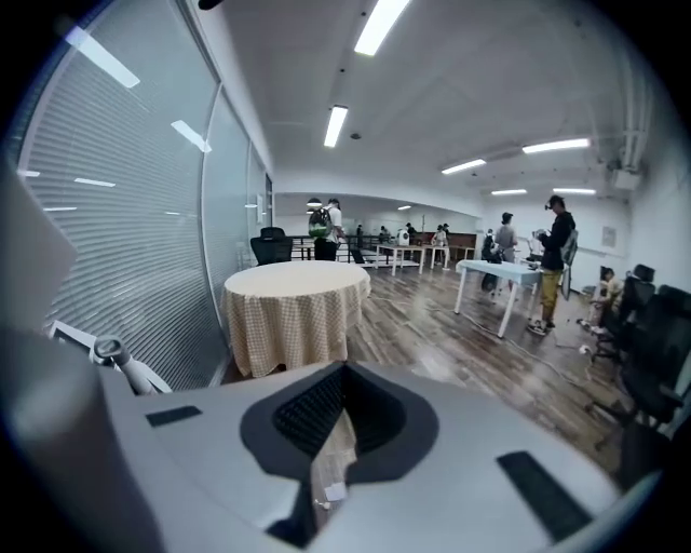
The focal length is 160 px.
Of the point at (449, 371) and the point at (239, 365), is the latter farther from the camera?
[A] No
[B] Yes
[A]
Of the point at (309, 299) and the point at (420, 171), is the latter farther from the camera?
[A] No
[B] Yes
[B]
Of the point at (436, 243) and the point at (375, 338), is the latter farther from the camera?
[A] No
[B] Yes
[A]
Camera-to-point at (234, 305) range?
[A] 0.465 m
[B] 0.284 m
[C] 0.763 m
[C]
